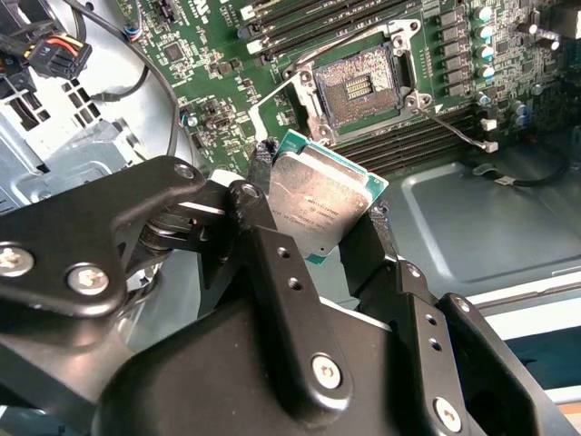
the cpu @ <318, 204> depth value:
144 mm
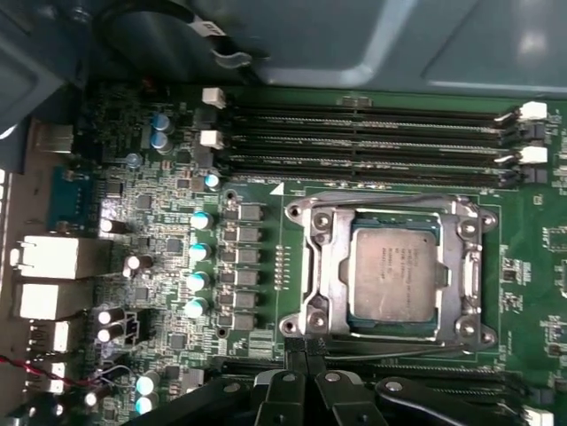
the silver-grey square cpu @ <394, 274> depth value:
162 mm
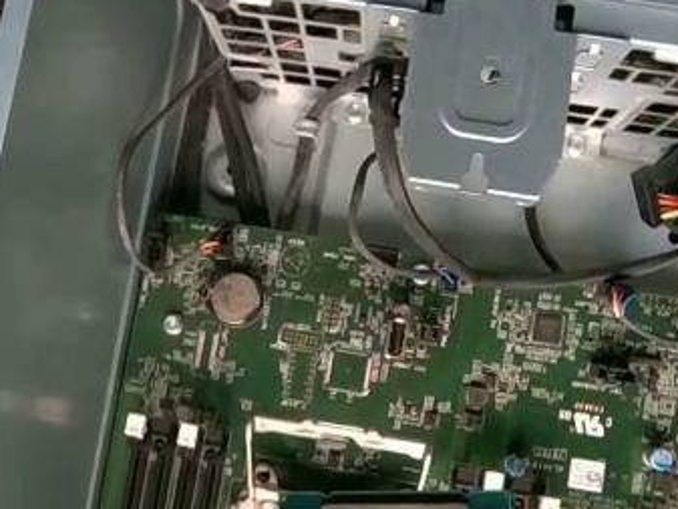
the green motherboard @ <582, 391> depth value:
308 mm
